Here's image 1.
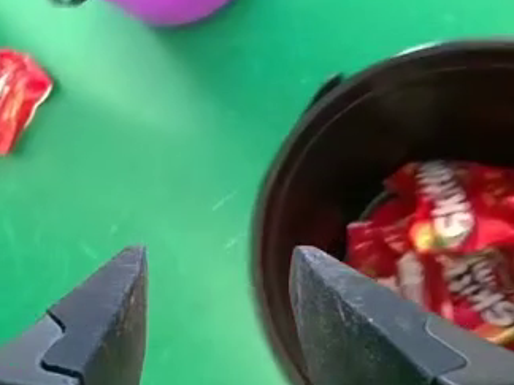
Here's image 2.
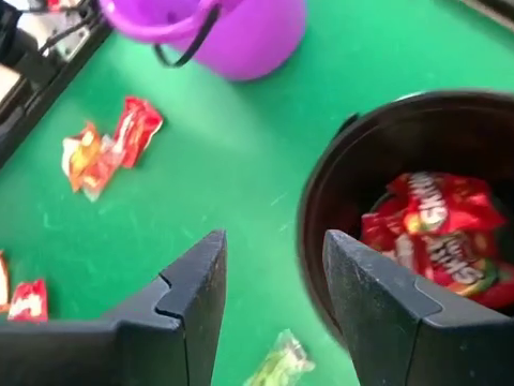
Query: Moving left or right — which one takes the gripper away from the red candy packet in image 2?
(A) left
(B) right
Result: (A)
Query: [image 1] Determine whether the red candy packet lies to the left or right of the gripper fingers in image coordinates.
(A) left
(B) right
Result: (B)
